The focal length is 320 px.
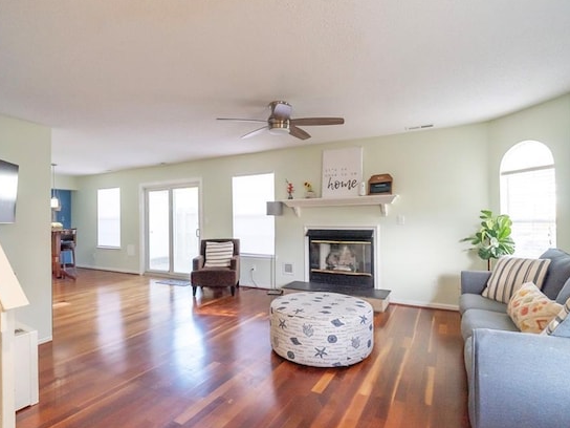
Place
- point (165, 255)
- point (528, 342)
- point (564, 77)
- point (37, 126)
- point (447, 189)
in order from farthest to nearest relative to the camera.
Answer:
point (165, 255)
point (447, 189)
point (37, 126)
point (564, 77)
point (528, 342)

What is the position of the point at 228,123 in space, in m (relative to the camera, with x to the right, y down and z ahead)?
(-0.65, -1.05, 3.74)

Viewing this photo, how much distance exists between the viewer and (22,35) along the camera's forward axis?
1850 mm

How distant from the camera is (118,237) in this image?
7.24m

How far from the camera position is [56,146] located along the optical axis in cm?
459

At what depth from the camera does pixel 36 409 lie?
1973 millimetres

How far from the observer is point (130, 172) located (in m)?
7.02

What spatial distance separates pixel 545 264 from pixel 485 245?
111cm

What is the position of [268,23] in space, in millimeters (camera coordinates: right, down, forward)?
(-95, -1087, 1861)

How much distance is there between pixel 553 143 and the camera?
135 inches

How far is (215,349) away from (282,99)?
2380 mm

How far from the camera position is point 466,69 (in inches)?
101

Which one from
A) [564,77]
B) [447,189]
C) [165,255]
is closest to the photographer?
[564,77]

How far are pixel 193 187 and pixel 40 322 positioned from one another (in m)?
3.67

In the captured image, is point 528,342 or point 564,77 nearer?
point 528,342

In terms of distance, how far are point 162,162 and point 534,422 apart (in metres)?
6.15

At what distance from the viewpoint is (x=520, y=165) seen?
3.86 m

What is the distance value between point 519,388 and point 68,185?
29.3 ft

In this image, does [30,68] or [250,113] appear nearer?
[30,68]

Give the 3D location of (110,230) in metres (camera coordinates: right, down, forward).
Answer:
(-4.09, 0.38, 7.38)

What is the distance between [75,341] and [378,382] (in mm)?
2841

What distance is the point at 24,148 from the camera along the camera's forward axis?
3.25 m
